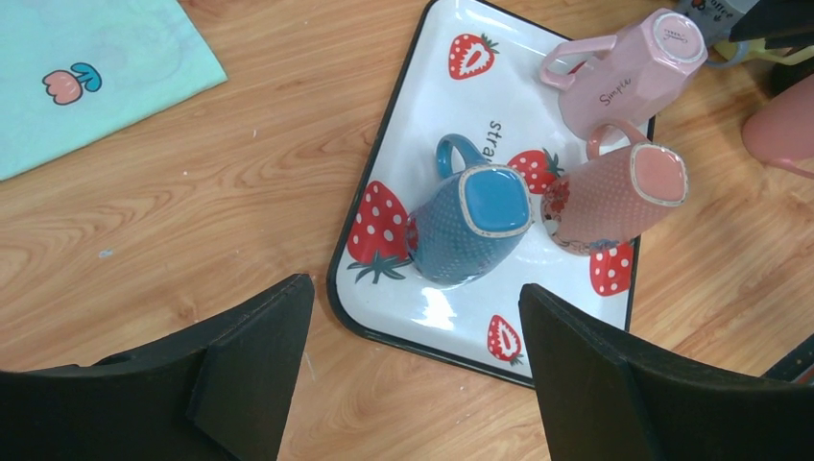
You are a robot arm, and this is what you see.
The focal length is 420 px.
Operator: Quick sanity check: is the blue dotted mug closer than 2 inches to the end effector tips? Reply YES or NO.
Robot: NO
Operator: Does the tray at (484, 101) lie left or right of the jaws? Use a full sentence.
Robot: The lateral correction needed for the tray is to the right.
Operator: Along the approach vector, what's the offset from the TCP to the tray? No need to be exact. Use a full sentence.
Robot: Only counting the approach direction, the tray is forward of the fingertip plane by 11 inches.
